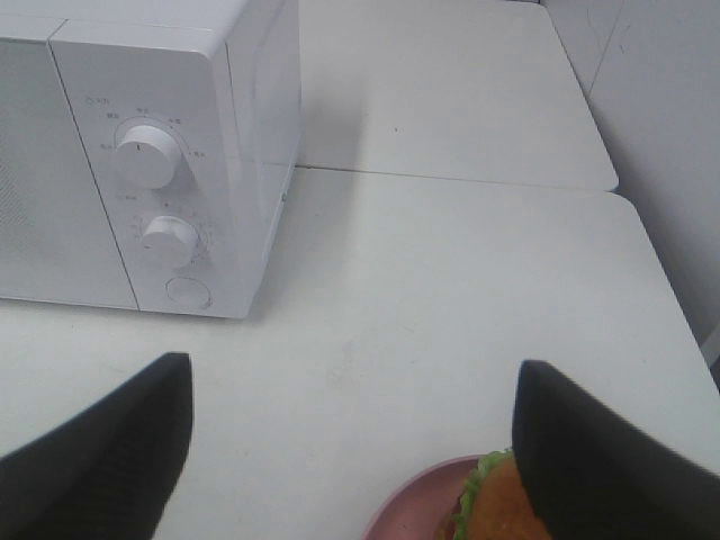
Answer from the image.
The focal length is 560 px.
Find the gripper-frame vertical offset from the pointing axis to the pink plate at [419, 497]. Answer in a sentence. Shift 0.210 m down to line up.
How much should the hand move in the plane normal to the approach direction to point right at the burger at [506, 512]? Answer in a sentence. The offset is 0.078 m right and 0.159 m down.
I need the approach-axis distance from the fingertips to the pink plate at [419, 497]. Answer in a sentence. The pink plate at [419, 497] is 0.185 m ahead.
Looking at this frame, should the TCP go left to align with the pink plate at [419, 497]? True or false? false
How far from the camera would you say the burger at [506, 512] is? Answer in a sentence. The depth is 0.293 m.
